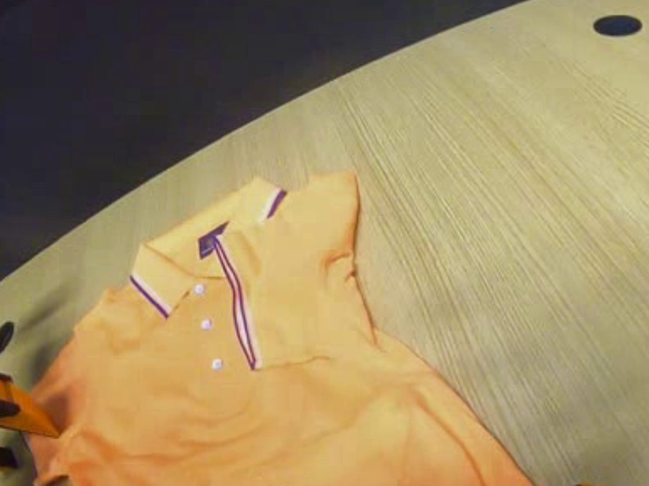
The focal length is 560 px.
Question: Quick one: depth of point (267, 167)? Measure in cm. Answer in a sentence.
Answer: From the viewpoint of this photo, point (267, 167) is 56.0 cm away.

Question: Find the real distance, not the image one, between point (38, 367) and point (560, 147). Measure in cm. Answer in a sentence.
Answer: From point (38, 367) to point (560, 147) it is 57.7 cm.

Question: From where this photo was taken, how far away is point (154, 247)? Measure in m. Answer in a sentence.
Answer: Measured from the camera, point (154, 247) is 0.543 m away.

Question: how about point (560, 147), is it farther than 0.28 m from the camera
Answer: yes

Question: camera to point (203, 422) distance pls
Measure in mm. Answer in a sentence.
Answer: Seen from the camera, point (203, 422) lies at a depth of 345 mm.

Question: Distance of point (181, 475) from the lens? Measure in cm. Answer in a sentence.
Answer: The z-distance from the camera to point (181, 475) is 32.0 cm.

